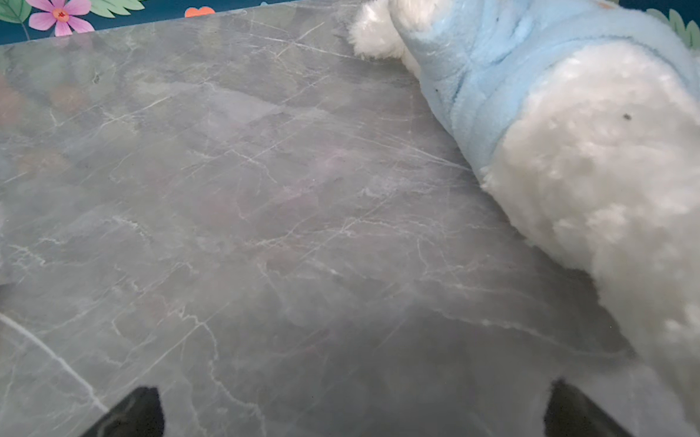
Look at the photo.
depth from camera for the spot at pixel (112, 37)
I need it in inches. 14.1 inches
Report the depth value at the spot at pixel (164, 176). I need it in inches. 9.8 inches
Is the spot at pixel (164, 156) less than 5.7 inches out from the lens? No
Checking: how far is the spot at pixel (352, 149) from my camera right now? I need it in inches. 10.3 inches
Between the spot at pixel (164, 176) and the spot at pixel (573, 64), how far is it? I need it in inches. 9.0 inches
